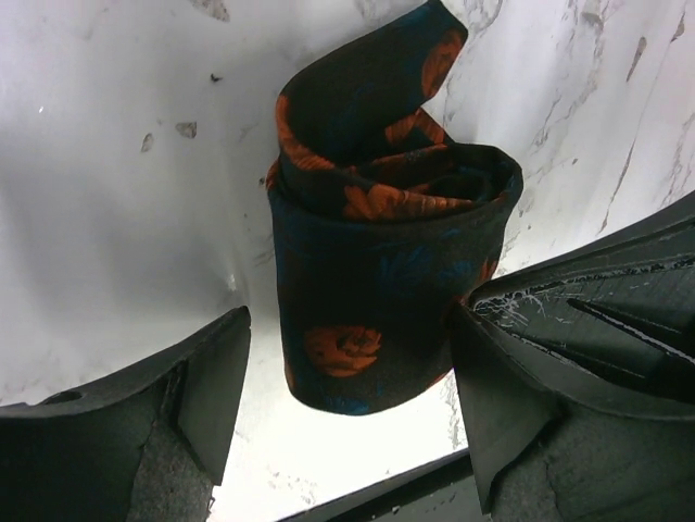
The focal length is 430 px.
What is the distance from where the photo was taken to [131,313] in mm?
134

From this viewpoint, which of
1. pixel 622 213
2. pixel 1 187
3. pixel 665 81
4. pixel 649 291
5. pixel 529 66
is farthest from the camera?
pixel 622 213

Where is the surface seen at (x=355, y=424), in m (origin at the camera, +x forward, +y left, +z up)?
(0.213, -0.001, -0.081)

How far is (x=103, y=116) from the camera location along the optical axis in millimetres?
110

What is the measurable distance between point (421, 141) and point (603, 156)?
0.137 m

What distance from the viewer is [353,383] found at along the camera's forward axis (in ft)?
0.462

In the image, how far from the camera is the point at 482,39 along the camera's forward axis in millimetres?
162

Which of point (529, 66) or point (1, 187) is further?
point (529, 66)

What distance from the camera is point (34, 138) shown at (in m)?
0.104

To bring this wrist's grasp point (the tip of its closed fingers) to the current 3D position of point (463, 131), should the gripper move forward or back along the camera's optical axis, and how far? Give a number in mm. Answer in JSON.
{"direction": "forward", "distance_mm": 25}

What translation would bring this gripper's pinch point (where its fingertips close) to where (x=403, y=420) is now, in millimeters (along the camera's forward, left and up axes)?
(83, -29, -68)

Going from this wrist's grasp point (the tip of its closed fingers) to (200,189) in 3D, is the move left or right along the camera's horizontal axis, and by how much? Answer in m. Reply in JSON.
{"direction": "left", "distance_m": 0.045}

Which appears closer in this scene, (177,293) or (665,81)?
(177,293)

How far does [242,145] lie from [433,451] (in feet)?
0.719

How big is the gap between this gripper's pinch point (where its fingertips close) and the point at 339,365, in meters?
0.019

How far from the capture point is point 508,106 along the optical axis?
7.17 inches

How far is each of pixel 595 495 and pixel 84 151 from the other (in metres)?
0.133

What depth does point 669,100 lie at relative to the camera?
0.807 feet

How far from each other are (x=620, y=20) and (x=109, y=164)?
0.743 ft

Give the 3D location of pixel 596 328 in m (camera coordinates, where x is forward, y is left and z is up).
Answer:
(0.147, -0.084, -0.023)

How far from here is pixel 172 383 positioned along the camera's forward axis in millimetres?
85

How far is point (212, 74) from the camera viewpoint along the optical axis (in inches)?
4.68

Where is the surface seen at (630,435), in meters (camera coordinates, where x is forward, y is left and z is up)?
(0.051, -0.034, -0.021)

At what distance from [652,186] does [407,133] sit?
21.5 cm

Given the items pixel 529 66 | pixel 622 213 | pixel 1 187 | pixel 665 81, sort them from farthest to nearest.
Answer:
1. pixel 622 213
2. pixel 665 81
3. pixel 529 66
4. pixel 1 187

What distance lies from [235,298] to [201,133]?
0.057 meters

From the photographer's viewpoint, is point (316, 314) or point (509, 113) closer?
point (316, 314)
